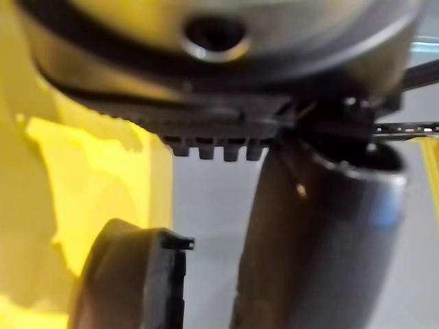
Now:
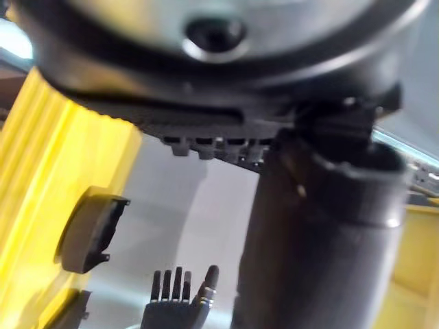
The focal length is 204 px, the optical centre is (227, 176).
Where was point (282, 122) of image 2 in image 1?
on the gripper
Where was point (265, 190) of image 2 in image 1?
on the gripper
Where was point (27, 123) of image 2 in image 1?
out of view
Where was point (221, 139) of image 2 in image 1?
on the gripper
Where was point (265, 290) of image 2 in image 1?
on the gripper
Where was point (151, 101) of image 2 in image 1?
on the gripper
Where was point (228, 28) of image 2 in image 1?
moved
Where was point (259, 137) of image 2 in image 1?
on the gripper
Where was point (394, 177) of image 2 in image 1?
on the gripper
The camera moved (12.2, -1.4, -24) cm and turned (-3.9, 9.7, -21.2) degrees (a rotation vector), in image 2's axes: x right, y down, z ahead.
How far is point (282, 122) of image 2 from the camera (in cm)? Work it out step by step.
Same point in image 1: it moves with the camera, so can't triangulate
Depth by eye ~ 5.8 cm
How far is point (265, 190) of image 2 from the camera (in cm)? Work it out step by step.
Same point in image 1: it moves with the camera, so can't triangulate
Depth by eye ~ 5.2 cm
